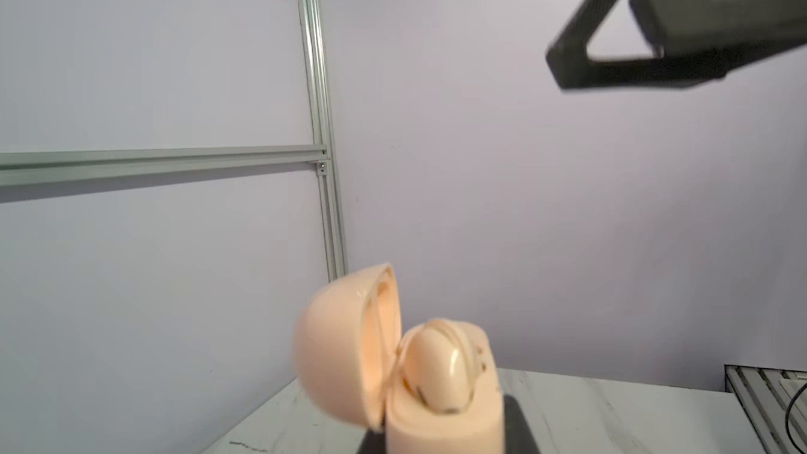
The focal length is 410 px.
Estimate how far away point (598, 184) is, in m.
0.701
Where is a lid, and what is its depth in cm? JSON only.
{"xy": [346, 337], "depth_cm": 7.1}
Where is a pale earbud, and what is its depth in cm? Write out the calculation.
Pixel: (442, 365)
Opposite edges: (404, 355), (476, 377)
Apparent size = sqrt((476 - 404)^2 + (377 - 355)^2) = 75 px
Actual size ≈ 1.3 cm
Distance = focal length * actual size / apparent size = 410 * 1.3 / 75 = 7.1 cm
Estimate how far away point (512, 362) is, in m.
0.797
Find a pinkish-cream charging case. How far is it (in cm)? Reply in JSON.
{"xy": [446, 450], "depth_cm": 6.4}
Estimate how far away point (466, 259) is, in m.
0.801
